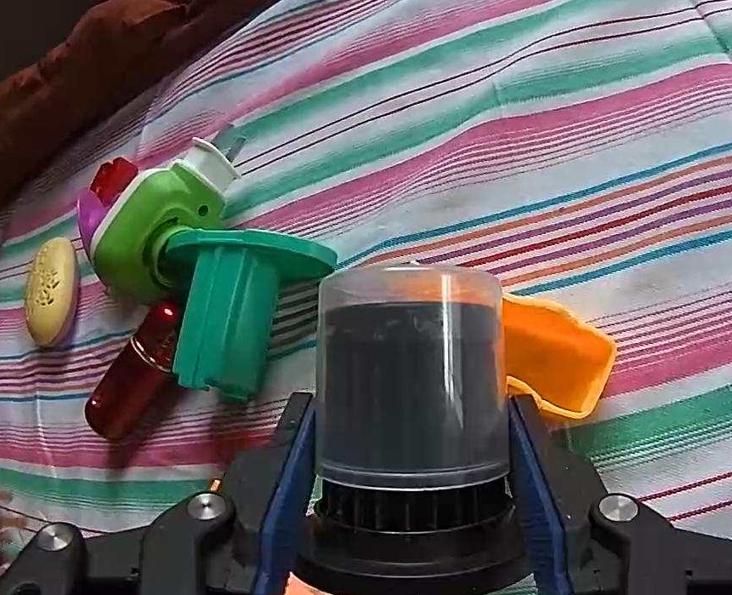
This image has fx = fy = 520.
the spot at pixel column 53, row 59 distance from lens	32.0 cm.
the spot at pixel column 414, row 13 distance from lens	23.7 cm.
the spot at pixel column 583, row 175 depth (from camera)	16.5 cm.
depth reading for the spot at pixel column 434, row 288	9.9 cm.
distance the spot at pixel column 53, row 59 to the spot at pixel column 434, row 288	38.2 cm.
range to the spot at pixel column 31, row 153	36.5 cm.
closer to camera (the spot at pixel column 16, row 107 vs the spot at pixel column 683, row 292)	The spot at pixel column 683, row 292.
